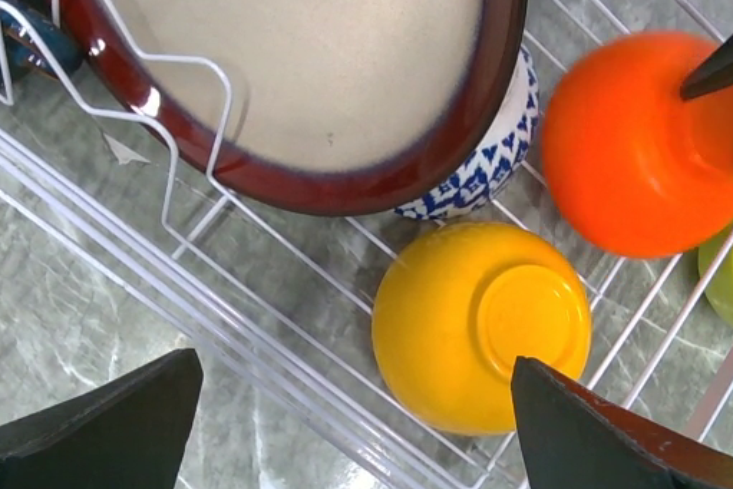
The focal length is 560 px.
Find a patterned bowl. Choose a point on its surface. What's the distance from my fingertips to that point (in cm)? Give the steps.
Where the fingertips would meet: at (354, 368), depth ~ 14.9 cm
Patterned bowl: at (501, 151), depth ~ 25.9 cm
Forward = object depth - fingertip depth = 25.9 - 14.9 = 11.0 cm
Right of the fingertips ~ 6.4 cm
Down from the fingertips ~ -8.7 cm
Distance = sqrt(forward**2 + right**2 + down**2) = sqrt(11.0**2 + 6.4**2 + (-8.7)**2) = 15.4 cm
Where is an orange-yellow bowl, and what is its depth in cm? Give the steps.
Location: (475, 297)
Edges: (393, 393), (560, 256)
Size in the image = sqrt((560 - 393)**2 + (393 - 256)**2) = 216 px
Physical size ~ 10.1 cm
Distance from the camera = focal length * physical size / size in the image = 560 * 10.1 / 216 = 26.2 cm
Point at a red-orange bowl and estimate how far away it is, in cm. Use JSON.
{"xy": [647, 168], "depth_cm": 23.8}
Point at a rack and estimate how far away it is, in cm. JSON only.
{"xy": [154, 222], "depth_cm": 28.7}
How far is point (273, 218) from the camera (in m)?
0.300
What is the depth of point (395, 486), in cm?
30.7
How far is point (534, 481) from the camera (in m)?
0.130
